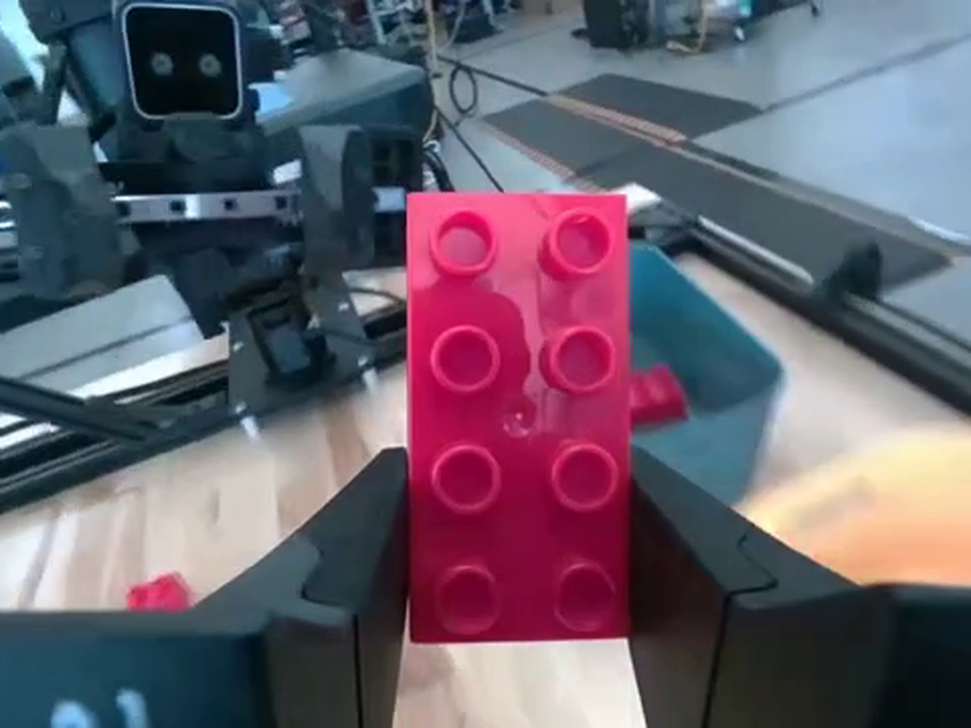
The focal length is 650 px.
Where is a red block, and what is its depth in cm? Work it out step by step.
Location: (514, 405)
Edge pixels: (522, 193), (522, 640)
Size in the image = 640 - 193 = 447 px
Actual size ≈ 6.3 cm
Distance from the camera = focal length · actual size / size in the image = 650 · 6.3 / 447 = 9.2 cm
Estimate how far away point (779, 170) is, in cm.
256.3
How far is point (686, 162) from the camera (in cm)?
285.7
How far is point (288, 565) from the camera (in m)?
0.067
